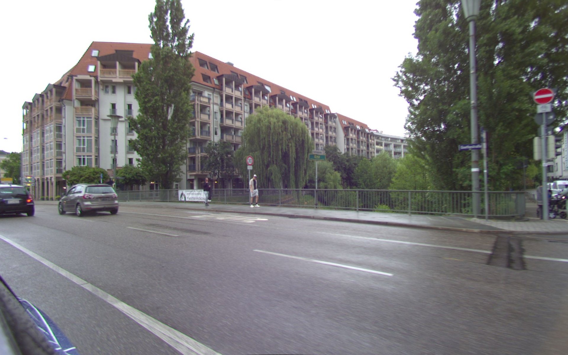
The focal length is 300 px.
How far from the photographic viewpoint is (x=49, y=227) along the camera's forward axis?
9.94m

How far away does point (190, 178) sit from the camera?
4834cm

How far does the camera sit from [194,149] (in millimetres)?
47264

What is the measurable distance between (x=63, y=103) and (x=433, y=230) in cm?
5598

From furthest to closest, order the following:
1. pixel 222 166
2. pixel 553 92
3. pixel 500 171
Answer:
pixel 222 166 > pixel 500 171 > pixel 553 92

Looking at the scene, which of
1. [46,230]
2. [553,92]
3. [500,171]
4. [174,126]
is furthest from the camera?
[174,126]

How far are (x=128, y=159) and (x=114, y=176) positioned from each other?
6.72 metres

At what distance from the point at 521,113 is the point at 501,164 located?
2270 mm

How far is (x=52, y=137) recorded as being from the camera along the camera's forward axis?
1859 inches

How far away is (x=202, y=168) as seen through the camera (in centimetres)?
4771

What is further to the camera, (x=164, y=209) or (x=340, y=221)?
(x=164, y=209)

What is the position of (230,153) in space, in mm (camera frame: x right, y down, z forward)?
(-7223, -3283, 43695)

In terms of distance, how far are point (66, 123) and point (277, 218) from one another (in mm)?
49468

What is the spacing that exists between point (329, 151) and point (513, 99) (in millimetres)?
55620

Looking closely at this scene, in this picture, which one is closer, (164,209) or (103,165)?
(164,209)

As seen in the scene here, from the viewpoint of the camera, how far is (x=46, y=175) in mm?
48933

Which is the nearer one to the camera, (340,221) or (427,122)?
(340,221)

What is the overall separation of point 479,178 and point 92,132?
48333 mm

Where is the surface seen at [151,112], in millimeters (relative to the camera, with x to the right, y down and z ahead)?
(-14517, -7101, 33534)

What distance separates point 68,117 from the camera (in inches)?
1859

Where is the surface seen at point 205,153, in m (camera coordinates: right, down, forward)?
(-12.02, -3.64, 48.01)

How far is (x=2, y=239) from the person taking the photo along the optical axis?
25.6ft

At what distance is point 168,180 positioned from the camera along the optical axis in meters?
35.1
